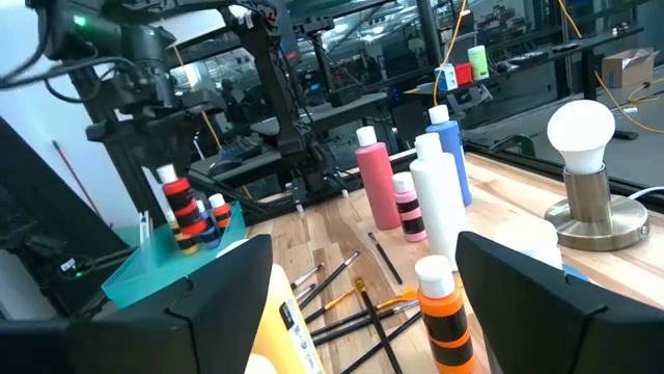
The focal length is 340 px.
<question>If you swept your gaze across the photo from one side edge to the other, which edge, right or left, should you start from to reach the orange-and-black striped bottle at <439, 292> as early as possible? Answer in JSON.</question>
<answer>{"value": "right"}</answer>
<question>When the gripper slides sideways to push the orange-and-black striped bottle at <439, 292>, which side of the gripper leads, left or right, from the camera's view? Answer in JSON.</question>
<answer>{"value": "right"}</answer>
<question>Someone who gets it right says the magenta paint bottle at <405, 209> is on which side of the gripper in the camera view, left or right? Answer in JSON.</question>
<answer>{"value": "right"}</answer>
